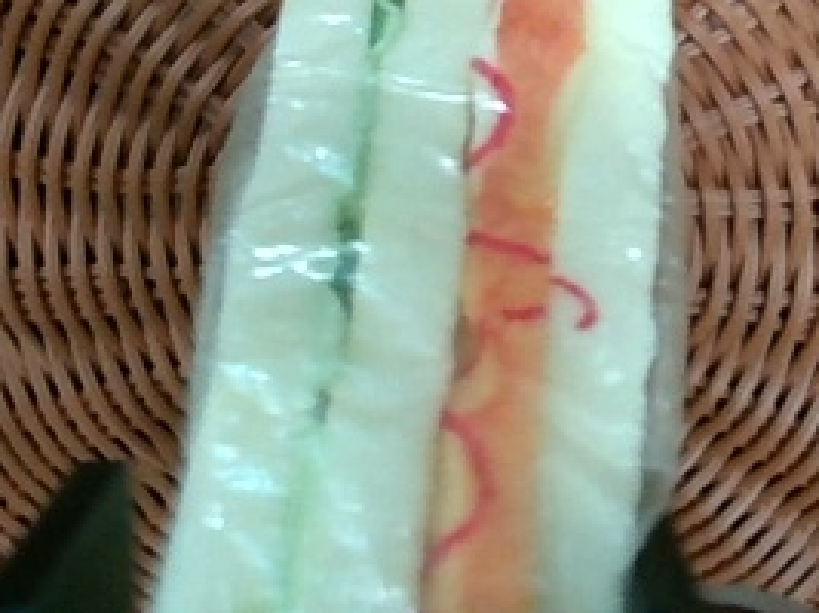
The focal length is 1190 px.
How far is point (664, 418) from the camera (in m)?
0.137
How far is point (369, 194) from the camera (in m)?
0.140
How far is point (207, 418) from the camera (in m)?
0.129
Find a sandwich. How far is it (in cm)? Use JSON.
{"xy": [452, 304], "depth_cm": 13.4}
